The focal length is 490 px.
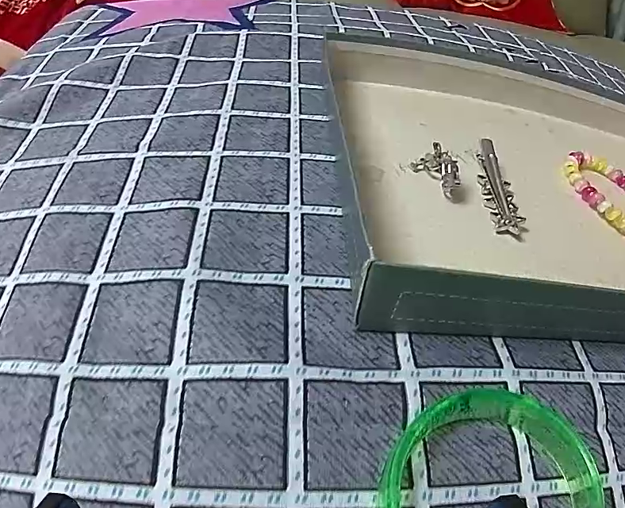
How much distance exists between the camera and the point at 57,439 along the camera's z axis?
0.132 metres

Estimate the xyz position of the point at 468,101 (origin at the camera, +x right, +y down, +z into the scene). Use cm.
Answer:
(10.7, -11.0, 32.0)

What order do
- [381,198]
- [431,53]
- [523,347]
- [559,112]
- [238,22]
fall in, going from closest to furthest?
[523,347]
[381,198]
[431,53]
[559,112]
[238,22]

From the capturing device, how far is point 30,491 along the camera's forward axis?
0.390 ft

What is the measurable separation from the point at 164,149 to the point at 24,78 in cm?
17.6

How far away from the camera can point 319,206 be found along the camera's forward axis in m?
0.222

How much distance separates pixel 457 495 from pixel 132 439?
10.3cm

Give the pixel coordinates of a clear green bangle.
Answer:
(488, 506)

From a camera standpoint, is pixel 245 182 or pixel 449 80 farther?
pixel 449 80

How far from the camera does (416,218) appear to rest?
8.56 inches

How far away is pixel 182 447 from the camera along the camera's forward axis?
0.136 metres

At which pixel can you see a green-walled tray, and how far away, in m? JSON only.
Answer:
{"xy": [579, 312], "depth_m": 0.167}

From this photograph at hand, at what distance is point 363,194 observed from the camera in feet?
0.739

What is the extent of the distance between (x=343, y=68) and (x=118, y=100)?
0.473 ft

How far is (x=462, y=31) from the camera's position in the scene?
1.492 feet

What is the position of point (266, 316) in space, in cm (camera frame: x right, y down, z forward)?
(-1.7, 2.2, 17.5)

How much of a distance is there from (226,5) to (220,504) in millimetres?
462

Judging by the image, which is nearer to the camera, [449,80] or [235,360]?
[235,360]

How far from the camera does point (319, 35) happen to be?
375 millimetres
